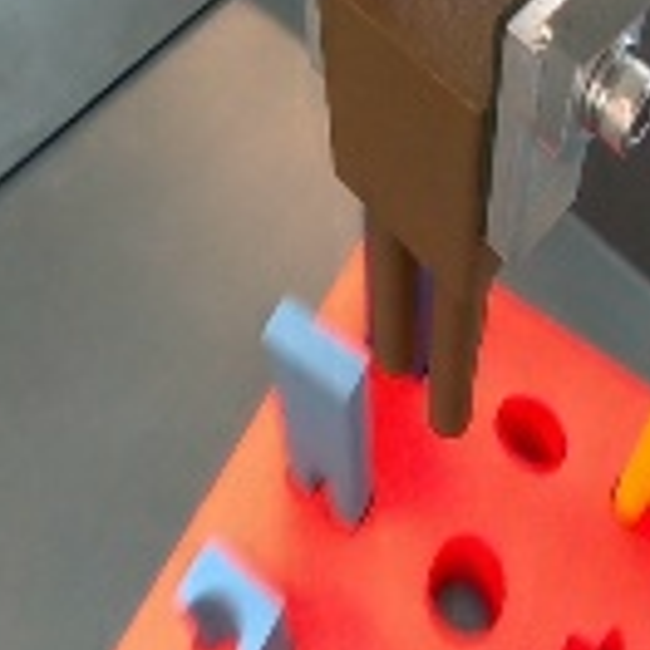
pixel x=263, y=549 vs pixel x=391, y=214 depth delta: 0.218 meters
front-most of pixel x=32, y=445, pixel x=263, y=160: pixel x=32, y=445
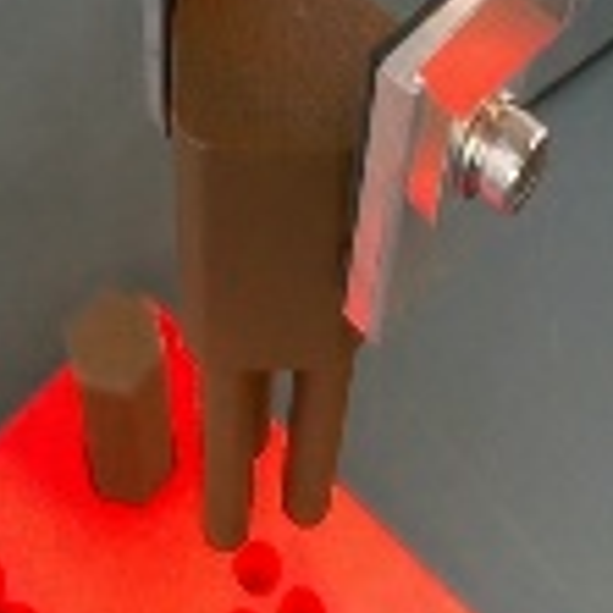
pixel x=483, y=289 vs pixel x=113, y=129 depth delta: 0.057 meters
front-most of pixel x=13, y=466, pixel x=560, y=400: pixel x=13, y=466
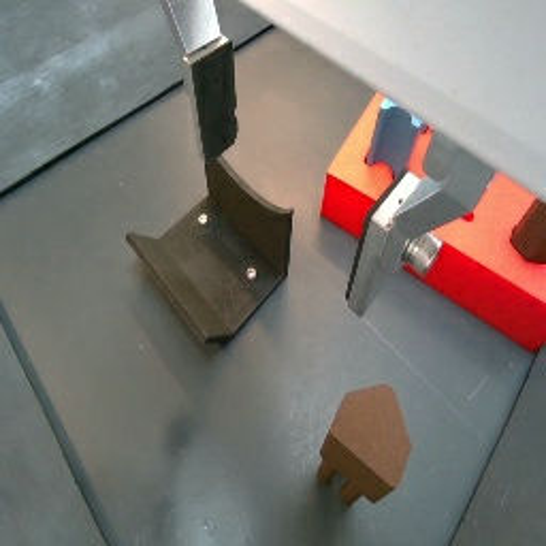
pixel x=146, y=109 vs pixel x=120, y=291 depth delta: 0.128 meters
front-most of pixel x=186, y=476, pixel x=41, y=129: pixel x=186, y=476
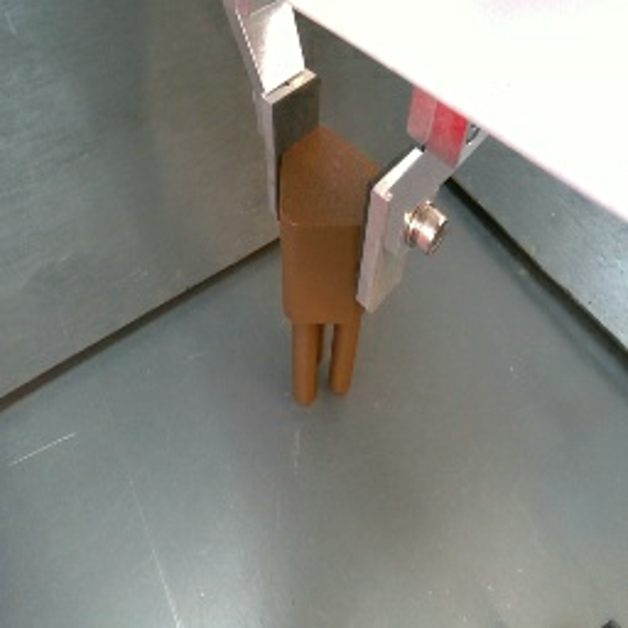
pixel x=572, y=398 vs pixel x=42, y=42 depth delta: 0.029 meters
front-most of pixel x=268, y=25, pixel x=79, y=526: pixel x=268, y=25
